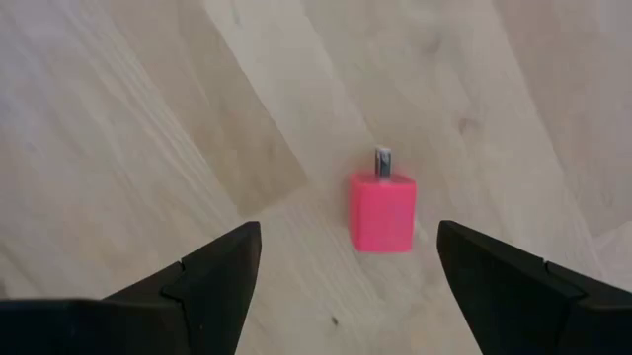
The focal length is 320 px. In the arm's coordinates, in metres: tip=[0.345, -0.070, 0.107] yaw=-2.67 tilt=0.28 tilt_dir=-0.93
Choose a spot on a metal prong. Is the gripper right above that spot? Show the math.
Metal prong: at (382, 152)
Spot straight below the gripper: (341, 196)
Gap right in the picture ≈ 0.022 m
Gap up in the picture ≈ 0.028 m
Picture right, in the arm's axes = (cos(yaw), sin(yaw)) = (cos(-2.67), sin(-2.67)) = (-0.891, -0.454)
Picture up, in the arm's axes = (-sin(yaw), cos(yaw)) = (0.454, -0.891)
Move = gap right · picture right + gap up · picture up = 0.022 · (-0.891, -0.454) + 0.028 · (0.454, -0.891) = (-0.007, -0.035) m
Target = tip + move = (0.345, -0.070) + (-0.007, -0.035) = (0.338, -0.105) m
Distance to move = √((-0.007)² + (-0.035)²) = 0.036 m
Lined up (within 0.02 m)? 0.036 ≥ 0.02, so no
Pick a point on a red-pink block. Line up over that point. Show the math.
Red-pink block: at (382, 197)
Spot straight below the gripper: (341, 196)
Gap right in the picture ≈ 0.020 m
Gap up in the picture ≈ 0.004 m
Picture right, in the arm's axes = (cos(yaw), sin(yaw)) = (cos(-2.67), sin(-2.67)) = (-0.891, -0.454)
Picture up, in the arm's axes = (-sin(yaw), cos(yaw)) = (0.454, -0.891)
Move = gap right · picture right + gap up · picture up = 0.020 · (-0.891, -0.454) + 0.004 · (0.454, -0.891) = (-0.016, -0.013) m
Target = tip + move = (0.345, -0.070) + (-0.016, -0.013) = (0.329, -0.083) m
Distance to move = √((-0.016)² + (-0.013)²) = 0.021 m
Lined up before moving (within 0.02 m)? 0.021 ≥ 0.02, so no
